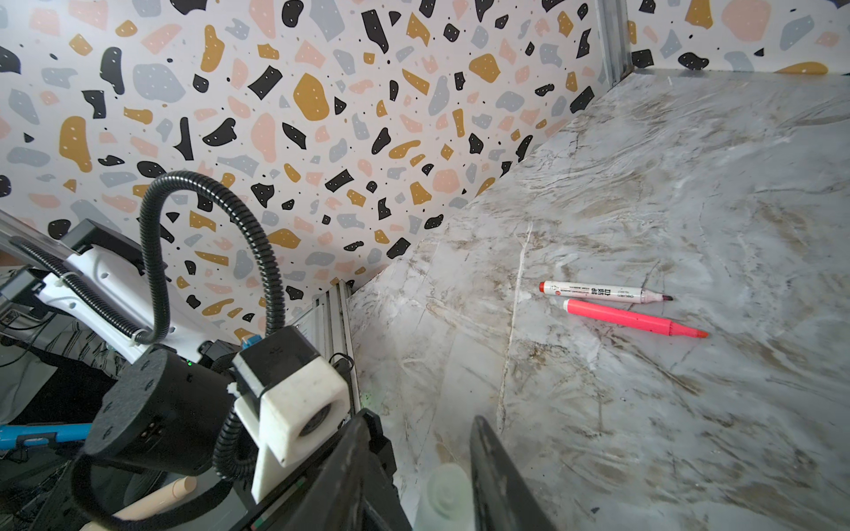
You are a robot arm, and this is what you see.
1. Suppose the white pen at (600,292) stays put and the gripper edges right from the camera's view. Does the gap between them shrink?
Yes
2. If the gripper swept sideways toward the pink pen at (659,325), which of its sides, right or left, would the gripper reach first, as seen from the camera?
Left
